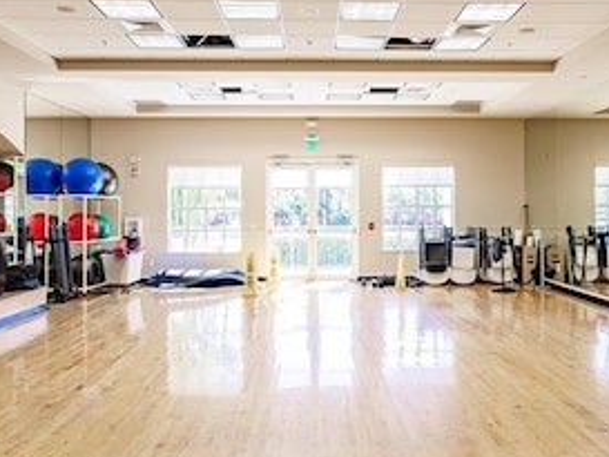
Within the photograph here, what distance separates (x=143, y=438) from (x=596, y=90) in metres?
8.12

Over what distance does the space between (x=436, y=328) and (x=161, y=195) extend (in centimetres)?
684

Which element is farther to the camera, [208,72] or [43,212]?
[43,212]

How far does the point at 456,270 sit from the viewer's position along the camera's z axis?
12060 mm

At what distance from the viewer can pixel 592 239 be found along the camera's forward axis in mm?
11130

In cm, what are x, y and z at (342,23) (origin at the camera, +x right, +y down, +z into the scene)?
(38, -199, 678)

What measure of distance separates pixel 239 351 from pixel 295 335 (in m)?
0.90

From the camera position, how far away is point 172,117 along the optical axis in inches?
502

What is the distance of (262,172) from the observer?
12926mm

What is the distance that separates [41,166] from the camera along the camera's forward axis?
35.2 ft

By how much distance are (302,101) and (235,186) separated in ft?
7.70

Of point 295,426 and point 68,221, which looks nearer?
point 295,426

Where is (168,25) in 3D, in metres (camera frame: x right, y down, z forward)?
(-1.32, -1.99, 6.91)

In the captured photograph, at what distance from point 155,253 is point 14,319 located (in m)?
4.56

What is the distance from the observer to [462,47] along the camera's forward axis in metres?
7.84

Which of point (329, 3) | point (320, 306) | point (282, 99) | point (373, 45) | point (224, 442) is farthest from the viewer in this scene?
point (282, 99)

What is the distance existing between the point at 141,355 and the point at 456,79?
511 centimetres

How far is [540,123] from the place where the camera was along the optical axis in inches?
488

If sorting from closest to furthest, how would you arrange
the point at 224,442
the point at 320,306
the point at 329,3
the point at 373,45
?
the point at 224,442 → the point at 329,3 → the point at 373,45 → the point at 320,306

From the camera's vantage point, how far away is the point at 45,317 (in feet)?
29.2

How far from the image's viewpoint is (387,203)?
42.6 feet

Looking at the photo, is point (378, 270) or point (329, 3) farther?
point (378, 270)

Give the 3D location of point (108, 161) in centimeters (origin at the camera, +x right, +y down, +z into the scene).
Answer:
(-353, -123, 1296)
